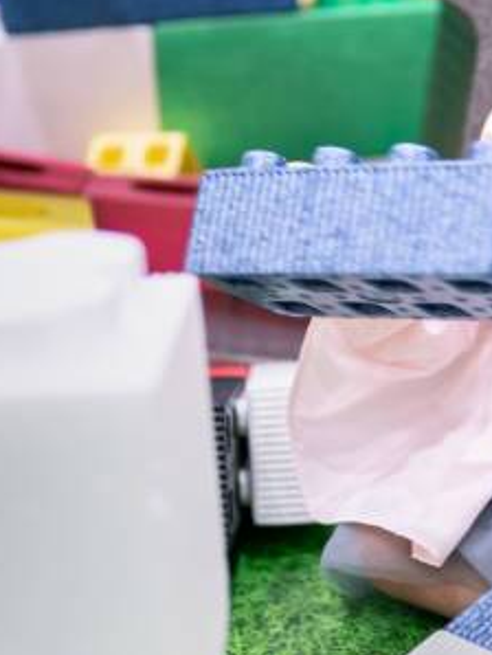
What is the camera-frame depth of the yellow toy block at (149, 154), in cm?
171.1
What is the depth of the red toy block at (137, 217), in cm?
154.3
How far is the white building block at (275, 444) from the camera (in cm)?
109.9
